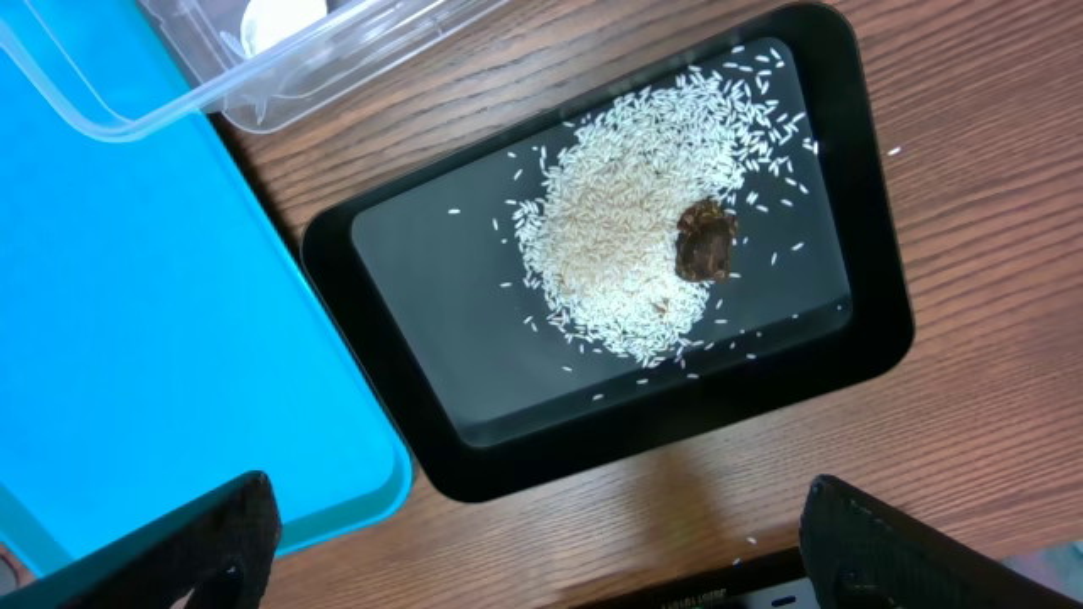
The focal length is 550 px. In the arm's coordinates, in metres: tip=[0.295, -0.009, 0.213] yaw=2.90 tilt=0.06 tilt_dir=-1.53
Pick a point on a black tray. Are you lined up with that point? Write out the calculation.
Black tray: at (501, 420)
Spot straight below the gripper: (546, 223)
Error right in the image ≈ -0.027 m
Error up in the image ≈ -0.128 m
Image right, in the arm's axes = (cos(yaw), sin(yaw)) = (cos(2.90), sin(2.90)) = (-0.971, 0.239)
Image up, in the arm's axes = (-sin(yaw), cos(yaw)) = (-0.239, -0.971)
Move = error right × image right + error up × image up = -0.027 × (-0.971, 0.239) + (-0.128) × (-0.239, -0.971) = (0.057, 0.118) m
Target = tip + move = (0.295, -0.009) + (0.057, 0.118) = (0.352, 0.109) m
Distance to move = √(0.057² + 0.118²) = 0.131 m
Lined up (within 0.02 m)? 0.131 ≥ 0.02, so no
